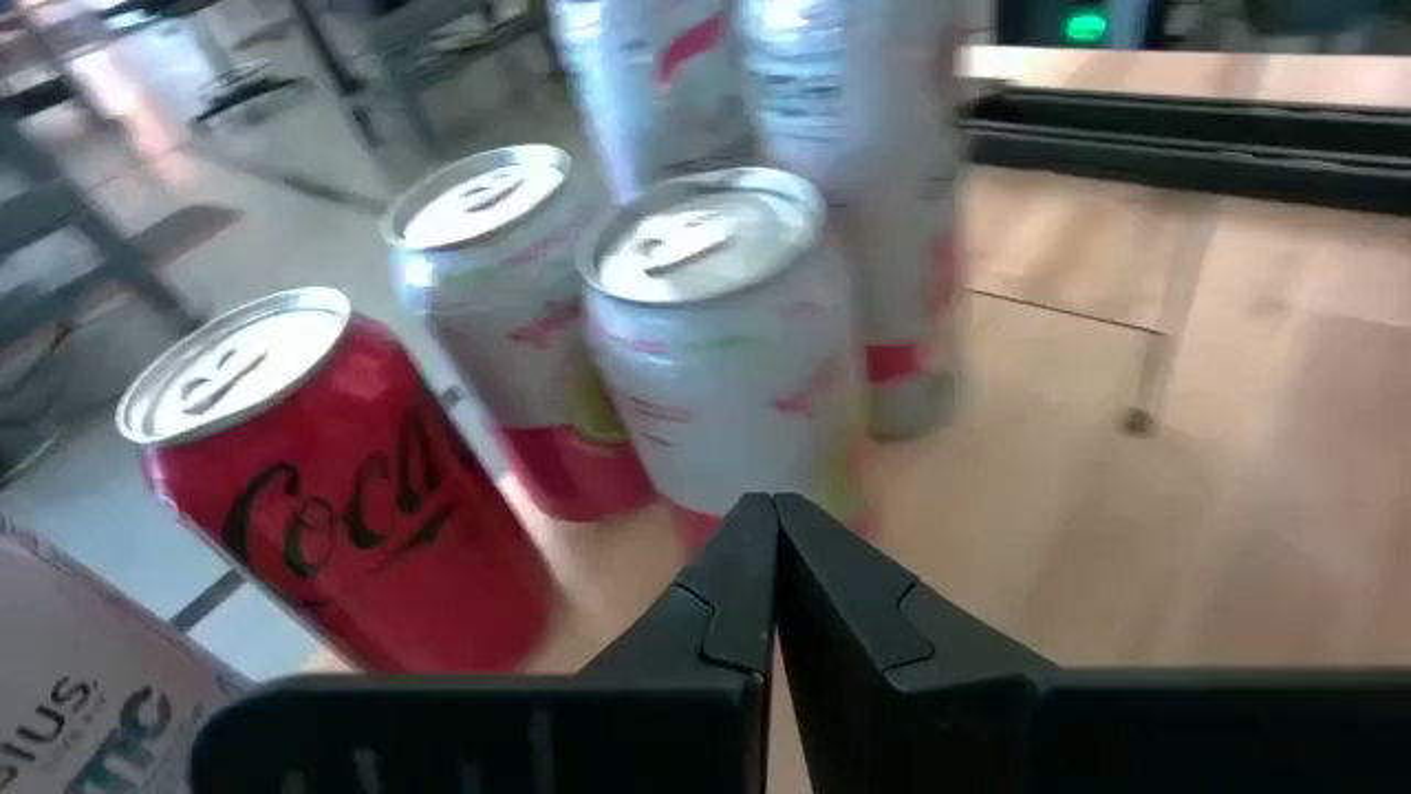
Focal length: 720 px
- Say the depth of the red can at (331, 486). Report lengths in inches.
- 6.2 inches or so.
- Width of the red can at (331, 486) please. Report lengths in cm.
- About 5.9 centimetres across.
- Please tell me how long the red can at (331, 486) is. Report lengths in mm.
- I make the red can at (331, 486) about 129 millimetres.
